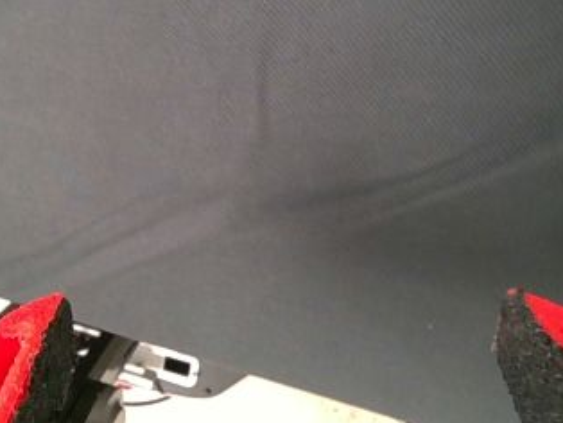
<question>Checking: how far is pixel (404, 61) from my camera right now? Tell me briefly.</question>
<answer>Its depth is about 159 mm.</answer>
<question>How far away does pixel (454, 223) sit from the point where this was shot? Tell me briefly.</question>
<answer>Maybe 178 mm.</answer>
<question>What distance separates pixel (169, 24) from the camera? Tell me briefly.</question>
<answer>The depth is 162 mm.</answer>
<question>How far away does pixel (214, 119) sit from the point where this was shot? Tell me briefly.</question>
<answer>173 mm, roughly.</answer>
<question>how far is it pixel (169, 24) to pixel (214, 119)
Tell me briefly.</question>
<answer>Straight line: 26 mm.</answer>
<question>What is the direct line distance between pixel (404, 61) and pixel (6, 226)? Tell me briefly.</question>
<answer>That's roughly 123 mm.</answer>
